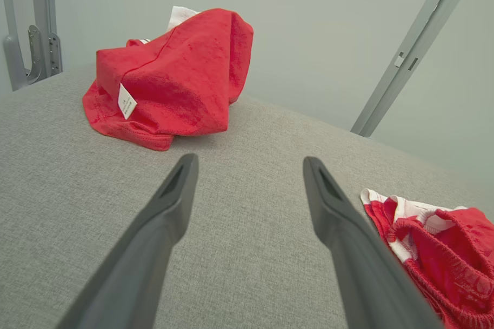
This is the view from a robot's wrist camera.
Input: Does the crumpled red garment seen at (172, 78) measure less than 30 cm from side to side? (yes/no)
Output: Yes.
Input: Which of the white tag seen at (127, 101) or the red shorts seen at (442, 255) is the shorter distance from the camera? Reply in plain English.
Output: Checking the white tag seen at (127, 101) against the red shorts seen at (442, 255), the one with less depth is the red shorts.
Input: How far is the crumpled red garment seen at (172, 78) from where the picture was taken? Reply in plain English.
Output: From the viewpoint of this photo, the crumpled red garment seen at (172, 78) is 26.3 cm away.
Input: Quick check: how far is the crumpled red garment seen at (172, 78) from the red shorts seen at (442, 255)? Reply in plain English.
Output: The real-world distance between the crumpled red garment seen at (172, 78) and the red shorts seen at (442, 255) is approximately 29.1 cm.
